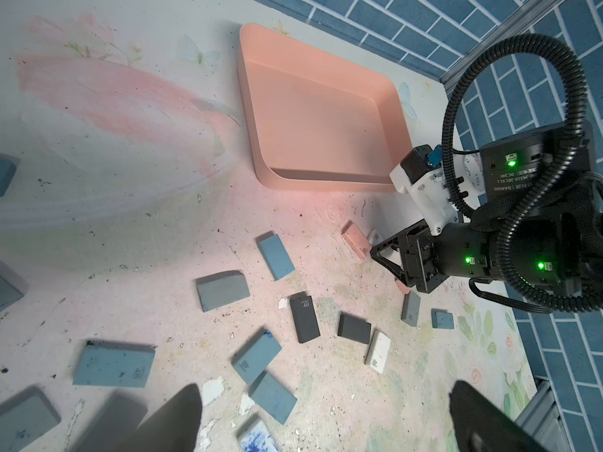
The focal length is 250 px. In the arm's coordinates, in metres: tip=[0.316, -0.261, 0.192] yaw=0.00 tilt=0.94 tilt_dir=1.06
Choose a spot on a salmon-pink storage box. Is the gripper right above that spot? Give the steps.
Salmon-pink storage box: pixel (316, 116)
Where the gripper would land: (219, 353)
Error right in the image: about 0.098 m
Error up in the image: about 0.298 m
Image right, in the arm's axes = (cos(yaw), sin(yaw)) = (cos(0.00), sin(0.00)) = (1.000, 0.000)
Image up, in the arm's axes = (-sin(yaw), cos(yaw)) = (0.000, 1.000)
Move = error right * image right + error up * image up = 0.098 * (1.000, 0.000) + 0.298 * (0.000, 1.000) = (0.098, 0.298) m
Goal = tip + move = (0.316, -0.261) + (0.098, 0.298) = (0.414, 0.037) m
Distance to move = sqrt(0.098^2 + 0.298^2) = 0.314 m
Lined up (within 0.02 m)? 0.314 >= 0.02, so no
